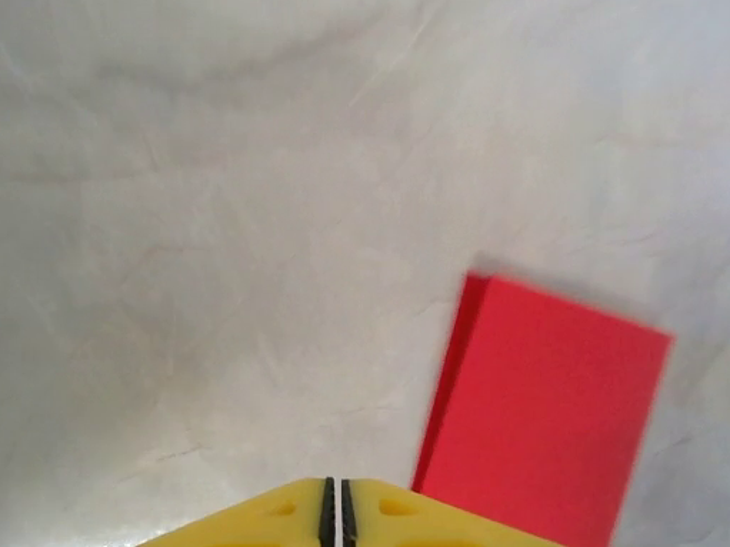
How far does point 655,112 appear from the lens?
0.186 m

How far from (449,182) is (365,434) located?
0.065m

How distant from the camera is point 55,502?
0.318 ft

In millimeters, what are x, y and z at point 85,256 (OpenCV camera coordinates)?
(-50, -3, 97)

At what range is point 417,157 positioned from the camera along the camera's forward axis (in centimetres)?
13.5

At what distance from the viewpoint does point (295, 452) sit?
124 mm

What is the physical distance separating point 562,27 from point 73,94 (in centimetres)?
12.7

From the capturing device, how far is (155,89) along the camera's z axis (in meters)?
0.101

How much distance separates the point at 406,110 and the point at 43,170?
0.078m

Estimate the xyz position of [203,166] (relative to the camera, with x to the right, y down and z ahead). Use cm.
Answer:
(-3.1, -2.1, 10.7)

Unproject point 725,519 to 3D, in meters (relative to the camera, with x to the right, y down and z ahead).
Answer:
(0.156, 0.107, 0.246)

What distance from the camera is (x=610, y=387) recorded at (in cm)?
18.6

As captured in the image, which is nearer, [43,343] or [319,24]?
[43,343]

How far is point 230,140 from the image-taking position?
10.9cm

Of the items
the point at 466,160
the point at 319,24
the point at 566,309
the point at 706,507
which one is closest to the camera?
the point at 319,24

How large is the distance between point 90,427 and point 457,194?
98 millimetres

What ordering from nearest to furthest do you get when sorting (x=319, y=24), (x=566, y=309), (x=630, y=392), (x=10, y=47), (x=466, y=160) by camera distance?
(x=10, y=47)
(x=319, y=24)
(x=466, y=160)
(x=566, y=309)
(x=630, y=392)

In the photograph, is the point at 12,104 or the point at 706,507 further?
the point at 706,507

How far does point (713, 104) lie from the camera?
20.5 centimetres

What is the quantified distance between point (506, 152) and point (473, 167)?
12mm

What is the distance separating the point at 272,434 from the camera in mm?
121

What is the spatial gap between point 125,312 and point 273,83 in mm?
54

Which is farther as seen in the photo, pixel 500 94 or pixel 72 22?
pixel 500 94
